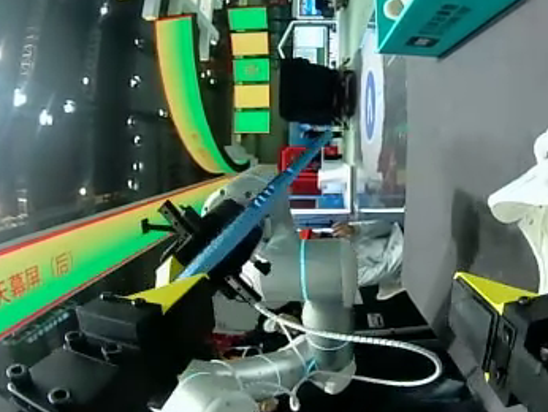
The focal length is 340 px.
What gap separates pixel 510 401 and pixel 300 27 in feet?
27.614

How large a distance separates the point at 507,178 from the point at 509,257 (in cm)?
11.3

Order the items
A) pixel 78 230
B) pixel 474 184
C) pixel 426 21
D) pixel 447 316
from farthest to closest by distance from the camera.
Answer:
pixel 78 230 → pixel 447 316 → pixel 474 184 → pixel 426 21

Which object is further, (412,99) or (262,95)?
(262,95)

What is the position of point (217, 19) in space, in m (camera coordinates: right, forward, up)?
(-1.647, 7.790, 4.774)

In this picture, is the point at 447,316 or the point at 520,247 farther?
the point at 447,316

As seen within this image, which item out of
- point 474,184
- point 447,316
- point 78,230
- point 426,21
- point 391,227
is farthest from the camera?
point 78,230

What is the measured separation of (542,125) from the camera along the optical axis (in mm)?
290

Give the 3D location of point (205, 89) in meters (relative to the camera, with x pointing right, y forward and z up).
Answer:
(-1.746, 7.743, 2.763)

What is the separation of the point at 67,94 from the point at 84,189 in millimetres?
1864

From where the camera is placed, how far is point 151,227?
7579mm

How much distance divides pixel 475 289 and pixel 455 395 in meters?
1.415

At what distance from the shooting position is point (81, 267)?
5.507 metres

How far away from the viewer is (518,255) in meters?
0.355

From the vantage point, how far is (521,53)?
1.014ft

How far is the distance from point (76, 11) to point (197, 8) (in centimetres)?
370.0

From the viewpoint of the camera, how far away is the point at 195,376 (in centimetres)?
46.8

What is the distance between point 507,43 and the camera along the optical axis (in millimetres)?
339

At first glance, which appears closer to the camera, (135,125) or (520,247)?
(520,247)

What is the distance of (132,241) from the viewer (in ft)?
23.244

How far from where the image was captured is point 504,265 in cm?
39.3

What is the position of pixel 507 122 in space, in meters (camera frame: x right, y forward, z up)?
(0.320, 0.372, 0.108)

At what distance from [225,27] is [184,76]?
164.8 centimetres
